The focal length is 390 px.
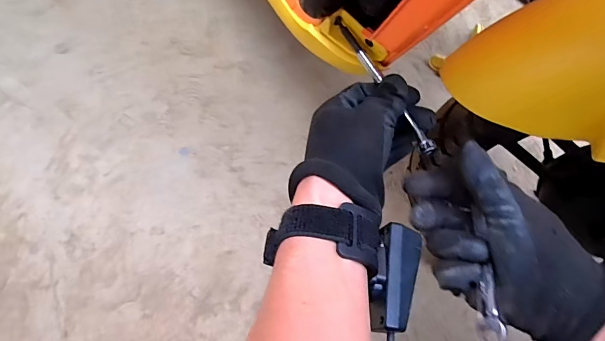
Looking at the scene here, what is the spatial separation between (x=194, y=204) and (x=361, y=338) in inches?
15.76

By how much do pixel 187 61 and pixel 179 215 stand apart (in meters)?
0.241

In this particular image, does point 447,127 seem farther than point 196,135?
No

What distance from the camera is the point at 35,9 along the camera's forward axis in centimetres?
63.7

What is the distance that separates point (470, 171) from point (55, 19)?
670mm

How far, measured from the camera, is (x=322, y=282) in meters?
0.202

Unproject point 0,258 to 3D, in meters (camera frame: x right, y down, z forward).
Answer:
(-0.403, 0.118, 0.545)

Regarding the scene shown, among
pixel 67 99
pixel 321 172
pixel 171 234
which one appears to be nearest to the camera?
pixel 321 172

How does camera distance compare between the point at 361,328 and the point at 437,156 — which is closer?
the point at 361,328

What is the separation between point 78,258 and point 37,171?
14.0 centimetres

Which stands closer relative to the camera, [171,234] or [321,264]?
[321,264]

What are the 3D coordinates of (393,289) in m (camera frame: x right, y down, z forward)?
(0.059, 0.076, 0.250)

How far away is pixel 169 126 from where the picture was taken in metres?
0.581

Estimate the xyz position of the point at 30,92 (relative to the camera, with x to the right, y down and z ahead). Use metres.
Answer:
(-0.408, -0.118, 0.604)

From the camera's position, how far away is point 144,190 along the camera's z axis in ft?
1.836

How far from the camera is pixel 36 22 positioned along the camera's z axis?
24.89 inches

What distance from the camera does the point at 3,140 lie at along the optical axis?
0.585m

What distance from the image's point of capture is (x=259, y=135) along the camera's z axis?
0.584 metres

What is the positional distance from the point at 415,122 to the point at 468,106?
4.1 cm

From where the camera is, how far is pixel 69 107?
1.965 ft

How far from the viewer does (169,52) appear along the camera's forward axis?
620mm

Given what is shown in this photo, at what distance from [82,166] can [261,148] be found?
0.255 meters

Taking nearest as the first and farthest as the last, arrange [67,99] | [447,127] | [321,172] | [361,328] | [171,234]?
[361,328], [321,172], [447,127], [171,234], [67,99]
